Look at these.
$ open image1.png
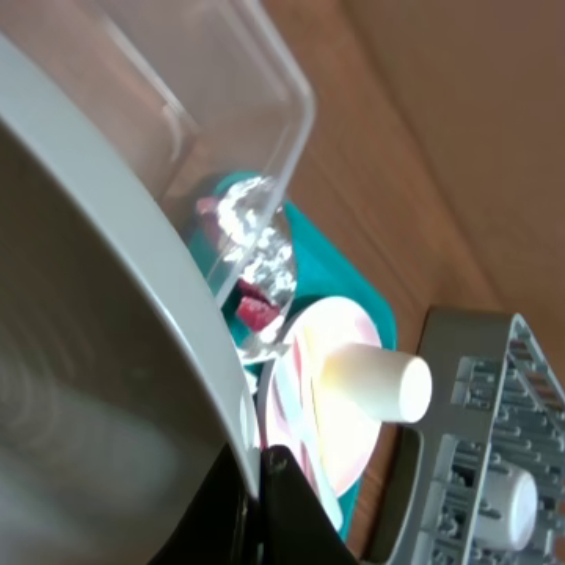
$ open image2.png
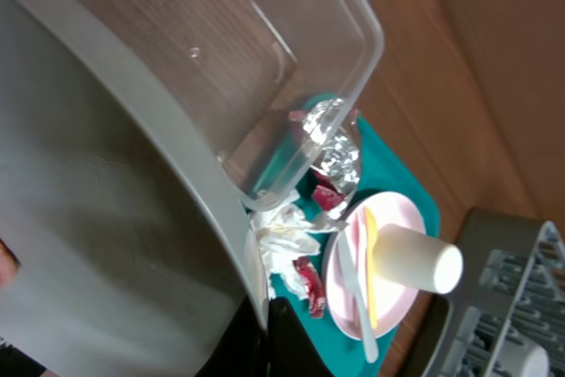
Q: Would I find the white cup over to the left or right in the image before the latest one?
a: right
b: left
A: a
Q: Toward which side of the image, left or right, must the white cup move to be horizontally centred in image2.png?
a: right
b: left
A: b
